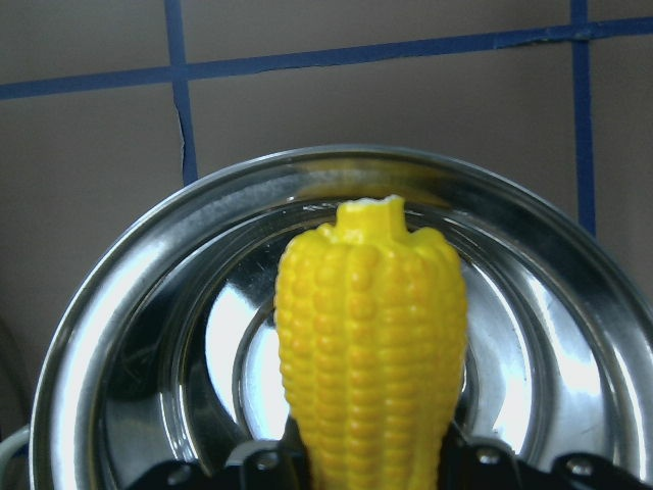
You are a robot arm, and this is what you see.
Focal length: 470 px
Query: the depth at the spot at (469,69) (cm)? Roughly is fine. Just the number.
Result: 28
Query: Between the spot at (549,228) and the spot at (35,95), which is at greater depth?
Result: spot at (35,95)
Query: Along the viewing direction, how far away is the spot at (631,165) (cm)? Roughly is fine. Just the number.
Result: 28
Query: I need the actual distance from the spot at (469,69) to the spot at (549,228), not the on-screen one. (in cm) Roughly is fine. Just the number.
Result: 15
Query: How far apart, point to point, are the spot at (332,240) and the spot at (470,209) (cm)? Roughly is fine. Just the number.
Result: 7
